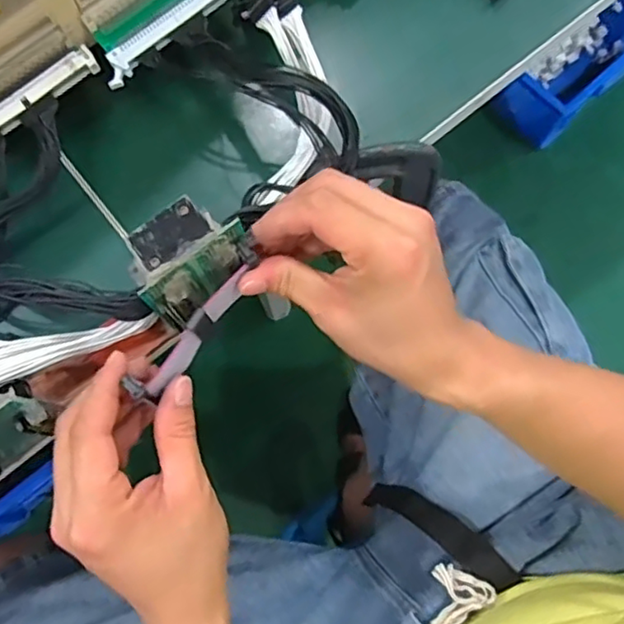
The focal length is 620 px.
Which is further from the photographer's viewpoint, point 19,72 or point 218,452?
point 218,452

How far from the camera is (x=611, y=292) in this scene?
3.923 ft

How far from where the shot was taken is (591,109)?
1.191m

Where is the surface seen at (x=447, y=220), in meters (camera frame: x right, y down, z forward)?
(0.129, -0.087, 0.595)

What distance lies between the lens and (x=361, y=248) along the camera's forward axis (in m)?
0.296

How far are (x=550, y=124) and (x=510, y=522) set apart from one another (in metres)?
0.889

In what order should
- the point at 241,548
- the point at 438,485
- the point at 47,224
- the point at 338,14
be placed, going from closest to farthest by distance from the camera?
the point at 47,224 < the point at 338,14 < the point at 438,485 < the point at 241,548

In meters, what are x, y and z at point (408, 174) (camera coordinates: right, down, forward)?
(0.062, -0.089, 0.401)

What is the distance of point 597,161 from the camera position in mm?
1167

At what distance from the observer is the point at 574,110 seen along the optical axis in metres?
1.120

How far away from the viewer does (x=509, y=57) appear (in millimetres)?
459

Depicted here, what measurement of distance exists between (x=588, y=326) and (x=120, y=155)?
3.567 feet

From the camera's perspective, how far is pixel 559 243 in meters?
1.225

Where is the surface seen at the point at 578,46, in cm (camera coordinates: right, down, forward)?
(50.7, -50.6, 119.0)

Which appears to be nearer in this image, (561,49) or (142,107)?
(142,107)

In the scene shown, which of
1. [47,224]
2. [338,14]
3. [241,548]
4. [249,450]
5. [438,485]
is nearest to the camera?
[47,224]

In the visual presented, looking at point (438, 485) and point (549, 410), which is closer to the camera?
point (549, 410)

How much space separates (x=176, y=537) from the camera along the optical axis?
305 mm

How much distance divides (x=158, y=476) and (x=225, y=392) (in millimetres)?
793

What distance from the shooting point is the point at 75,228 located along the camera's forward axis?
39.6 centimetres

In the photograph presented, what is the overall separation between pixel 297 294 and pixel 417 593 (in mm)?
275

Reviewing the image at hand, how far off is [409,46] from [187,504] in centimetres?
35.7

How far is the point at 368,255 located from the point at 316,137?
12.0cm
